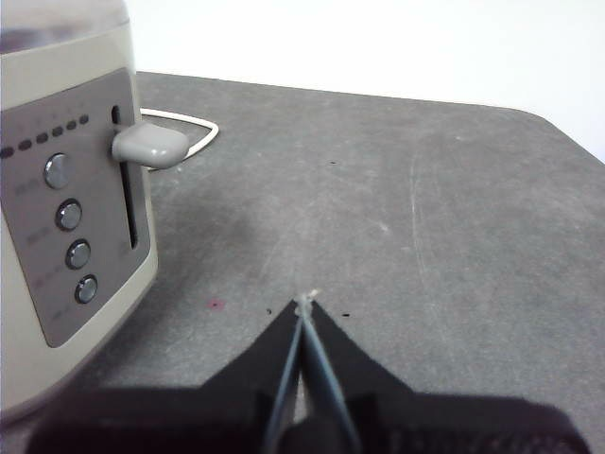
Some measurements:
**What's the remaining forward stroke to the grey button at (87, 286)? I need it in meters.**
0.063 m

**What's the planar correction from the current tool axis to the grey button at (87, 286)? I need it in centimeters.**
10.5 cm to the left; 2.7 cm down

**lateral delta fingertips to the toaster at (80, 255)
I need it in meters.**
0.103 m to the left

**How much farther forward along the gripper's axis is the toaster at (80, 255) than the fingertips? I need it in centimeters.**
6.0 cm

